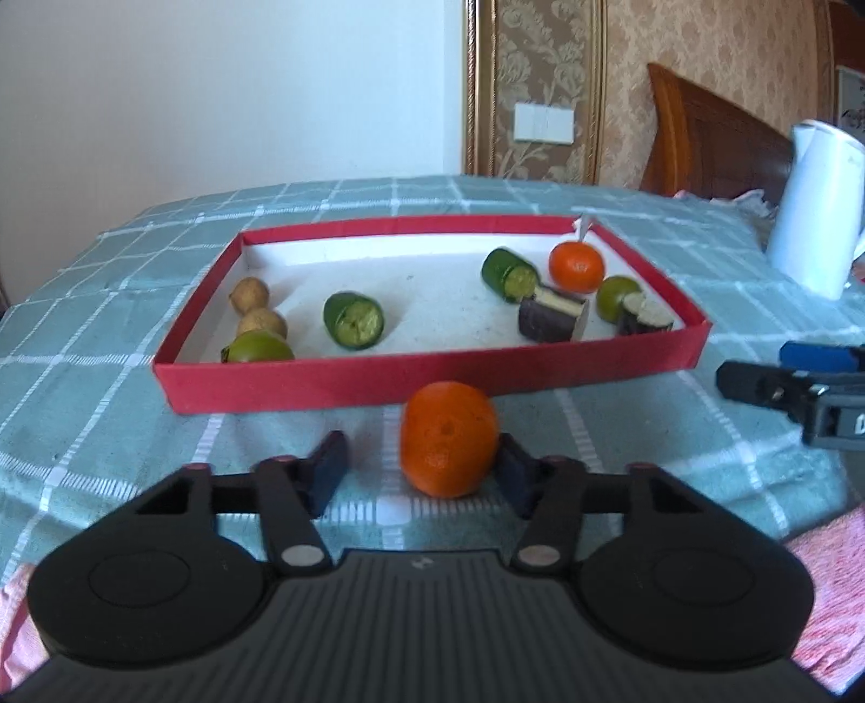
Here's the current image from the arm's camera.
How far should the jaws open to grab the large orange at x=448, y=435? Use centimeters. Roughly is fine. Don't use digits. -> three centimetres
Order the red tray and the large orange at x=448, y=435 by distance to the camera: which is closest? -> the large orange
